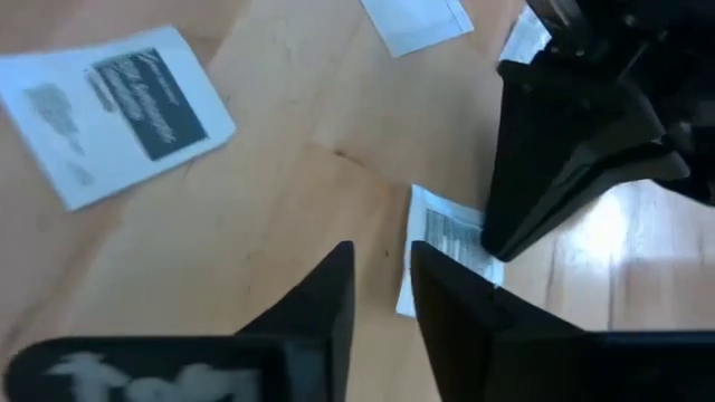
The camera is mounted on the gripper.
Which side of the gripper jaws is the barcode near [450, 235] on in the image, right or left?
Answer:
Right.
Should the gripper translate right or left in the image frame to increase separation from the small white packet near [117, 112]?
Answer:
Right.
Should the gripper move down or up in the image if it needs to back off from the small white packet?
Answer:
Down.
